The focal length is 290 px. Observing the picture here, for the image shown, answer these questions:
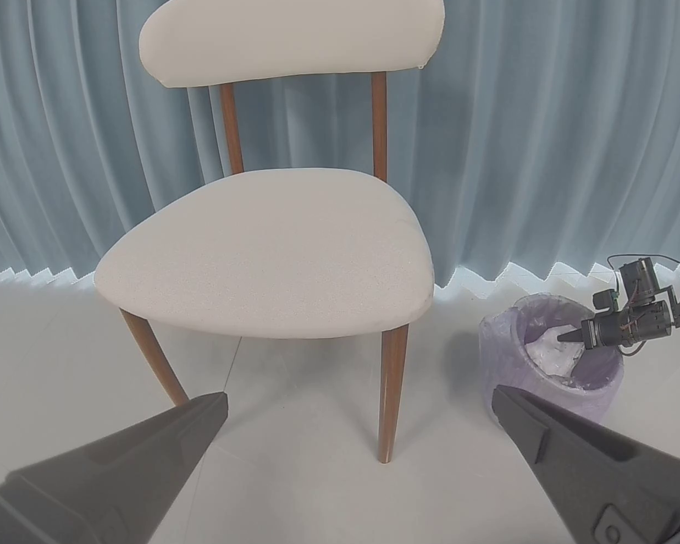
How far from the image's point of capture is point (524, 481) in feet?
1.397

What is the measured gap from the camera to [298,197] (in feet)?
1.330

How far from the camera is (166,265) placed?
28.8cm

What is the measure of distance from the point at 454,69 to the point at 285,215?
0.491 metres

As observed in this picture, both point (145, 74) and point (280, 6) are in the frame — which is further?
point (145, 74)

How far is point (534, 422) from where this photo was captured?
0.066 m

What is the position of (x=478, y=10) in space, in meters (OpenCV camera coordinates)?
(0.268, -0.511, 0.388)

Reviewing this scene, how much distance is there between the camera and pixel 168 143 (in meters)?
0.620

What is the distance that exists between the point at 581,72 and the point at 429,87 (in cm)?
41.2

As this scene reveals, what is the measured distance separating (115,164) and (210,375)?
24.38 inches

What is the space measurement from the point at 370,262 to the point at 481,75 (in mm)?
512

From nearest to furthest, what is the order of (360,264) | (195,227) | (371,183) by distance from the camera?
(360,264)
(195,227)
(371,183)

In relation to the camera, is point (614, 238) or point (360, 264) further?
point (614, 238)

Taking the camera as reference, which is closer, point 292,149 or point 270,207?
point 270,207

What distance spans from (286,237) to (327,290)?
98 mm

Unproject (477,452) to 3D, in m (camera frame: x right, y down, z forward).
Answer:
(0.275, 0.373, 0.493)

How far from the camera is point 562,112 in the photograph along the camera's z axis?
1.771ft

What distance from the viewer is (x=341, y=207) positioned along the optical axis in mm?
377

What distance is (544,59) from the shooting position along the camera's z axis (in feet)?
1.409

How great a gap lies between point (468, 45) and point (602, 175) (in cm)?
61.2

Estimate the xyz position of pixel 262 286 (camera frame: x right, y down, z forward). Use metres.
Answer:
(-0.073, 0.014, 0.267)

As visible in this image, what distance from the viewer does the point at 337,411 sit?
23.55 inches

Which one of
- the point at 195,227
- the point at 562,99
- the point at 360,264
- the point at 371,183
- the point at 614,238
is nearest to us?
the point at 360,264
